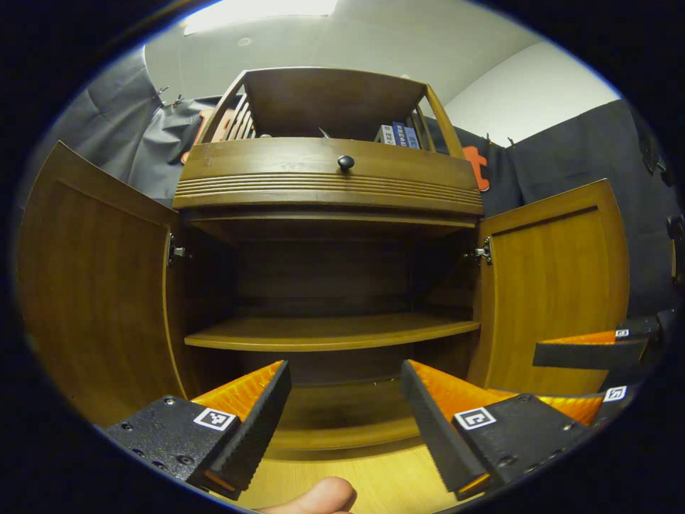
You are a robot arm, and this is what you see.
Guess how far pixel [360, 316] is from the lens. [cm]
Answer:
53.8
Can you tell how far pixel [326, 257] is from the camera? [cm]
Answer:
61.4
Is there a dark knob in view? Reply YES or NO.
Answer:
YES.
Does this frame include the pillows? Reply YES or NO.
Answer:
NO.
